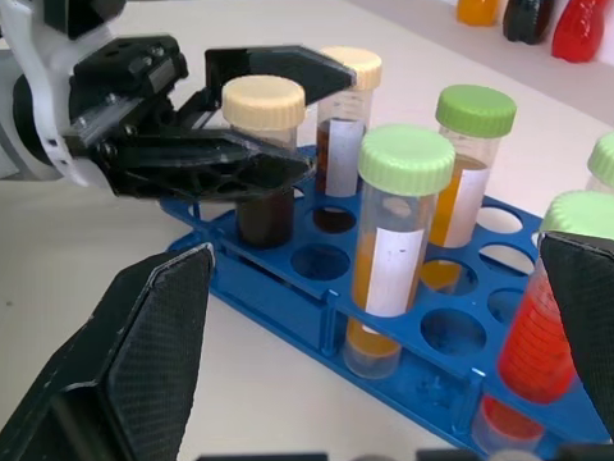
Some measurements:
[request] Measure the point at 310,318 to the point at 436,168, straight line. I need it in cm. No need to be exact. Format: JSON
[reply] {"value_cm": 10}
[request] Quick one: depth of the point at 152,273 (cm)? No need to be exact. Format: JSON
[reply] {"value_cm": 8}
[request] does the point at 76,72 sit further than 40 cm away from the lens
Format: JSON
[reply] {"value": false}
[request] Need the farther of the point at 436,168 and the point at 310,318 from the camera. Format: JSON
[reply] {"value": "point at 310,318"}
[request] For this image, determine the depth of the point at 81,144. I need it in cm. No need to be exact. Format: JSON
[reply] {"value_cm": 20}
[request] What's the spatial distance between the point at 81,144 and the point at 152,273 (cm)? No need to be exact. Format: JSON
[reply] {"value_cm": 14}
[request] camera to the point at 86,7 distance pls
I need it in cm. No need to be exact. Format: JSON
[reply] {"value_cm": 20}
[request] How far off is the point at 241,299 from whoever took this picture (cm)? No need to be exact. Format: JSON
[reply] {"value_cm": 26}
